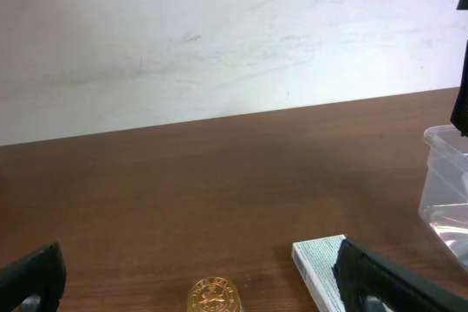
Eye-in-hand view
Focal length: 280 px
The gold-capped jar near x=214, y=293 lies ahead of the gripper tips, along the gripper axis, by 2.8 in.
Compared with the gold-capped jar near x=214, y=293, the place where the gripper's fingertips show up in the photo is higher.
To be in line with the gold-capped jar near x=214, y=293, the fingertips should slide 0.4 in right.
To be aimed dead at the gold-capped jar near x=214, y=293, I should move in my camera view down.
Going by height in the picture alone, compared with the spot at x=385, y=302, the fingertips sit higher.
